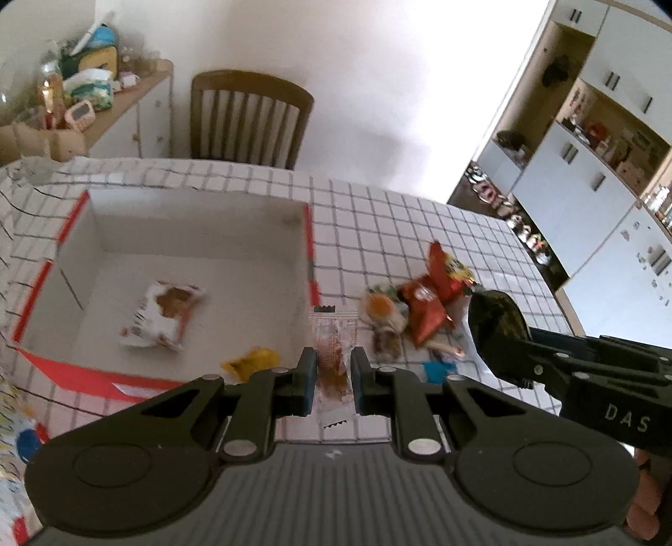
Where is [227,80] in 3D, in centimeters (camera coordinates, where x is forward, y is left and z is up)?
(84.6, 34.6, 65.8)

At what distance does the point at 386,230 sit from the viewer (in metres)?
0.52

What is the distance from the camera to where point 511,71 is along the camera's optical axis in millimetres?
879

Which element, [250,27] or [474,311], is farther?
[250,27]

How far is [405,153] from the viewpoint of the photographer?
1.19m

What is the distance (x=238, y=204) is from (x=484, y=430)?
0.32 meters

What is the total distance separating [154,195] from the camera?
0.30m

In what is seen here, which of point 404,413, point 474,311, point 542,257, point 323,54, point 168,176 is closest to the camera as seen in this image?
point 404,413

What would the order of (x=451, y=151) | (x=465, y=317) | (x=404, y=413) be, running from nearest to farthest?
(x=404, y=413), (x=465, y=317), (x=451, y=151)

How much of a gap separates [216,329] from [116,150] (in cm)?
58.8

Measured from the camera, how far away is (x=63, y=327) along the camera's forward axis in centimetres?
23.4

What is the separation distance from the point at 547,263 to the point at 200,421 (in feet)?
8.37

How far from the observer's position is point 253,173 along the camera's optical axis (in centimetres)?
52.1

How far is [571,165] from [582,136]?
301 millimetres

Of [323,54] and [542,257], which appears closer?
[323,54]

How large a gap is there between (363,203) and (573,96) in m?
2.41

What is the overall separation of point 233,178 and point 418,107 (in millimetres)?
866

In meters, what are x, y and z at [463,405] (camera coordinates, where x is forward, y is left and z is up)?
(0.071, -0.033, -0.032)

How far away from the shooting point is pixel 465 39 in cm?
79.7

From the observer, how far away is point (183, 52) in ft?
2.48

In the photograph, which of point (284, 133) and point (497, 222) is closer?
point (497, 222)

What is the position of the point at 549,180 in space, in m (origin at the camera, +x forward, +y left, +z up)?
(1.880, -1.634, 0.748)

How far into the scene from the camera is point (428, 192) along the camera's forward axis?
136.0 centimetres
